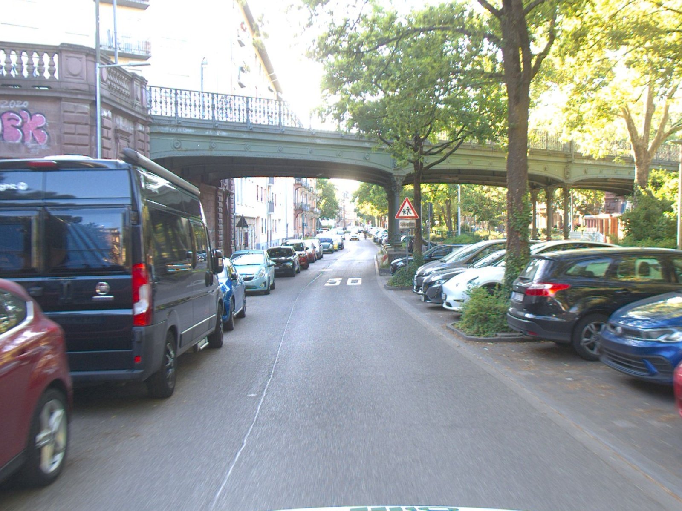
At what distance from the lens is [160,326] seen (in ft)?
22.8

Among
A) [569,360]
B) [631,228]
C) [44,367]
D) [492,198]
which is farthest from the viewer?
[492,198]

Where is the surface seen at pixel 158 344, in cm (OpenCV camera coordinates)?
(-181, 84, 691)

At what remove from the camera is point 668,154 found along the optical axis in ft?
160

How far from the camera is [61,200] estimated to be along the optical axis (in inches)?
269

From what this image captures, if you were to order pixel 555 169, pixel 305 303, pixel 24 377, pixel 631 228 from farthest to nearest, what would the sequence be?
pixel 555 169 → pixel 631 228 → pixel 305 303 → pixel 24 377

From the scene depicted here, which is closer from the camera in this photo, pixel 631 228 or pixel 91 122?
pixel 91 122

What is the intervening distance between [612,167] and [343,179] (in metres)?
17.7

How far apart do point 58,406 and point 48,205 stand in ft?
8.20

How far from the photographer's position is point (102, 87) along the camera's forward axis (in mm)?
23157

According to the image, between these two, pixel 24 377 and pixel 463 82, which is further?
pixel 463 82

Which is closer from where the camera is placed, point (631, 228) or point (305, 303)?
point (305, 303)

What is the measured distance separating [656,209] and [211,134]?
21.0 metres

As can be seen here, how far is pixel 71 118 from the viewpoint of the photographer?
22342mm

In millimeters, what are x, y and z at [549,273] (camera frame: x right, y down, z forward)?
(2936, 242, 9601)

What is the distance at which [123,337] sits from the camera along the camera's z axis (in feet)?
22.4

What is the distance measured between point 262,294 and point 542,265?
15.1m

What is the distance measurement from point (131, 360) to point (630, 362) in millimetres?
5216

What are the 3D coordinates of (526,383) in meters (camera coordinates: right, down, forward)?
(2.16, 1.42, 7.93)

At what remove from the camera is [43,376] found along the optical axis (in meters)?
4.64

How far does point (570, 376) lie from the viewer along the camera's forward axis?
26.6 feet

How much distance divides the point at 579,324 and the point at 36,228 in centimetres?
683

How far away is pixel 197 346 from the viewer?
9782 mm
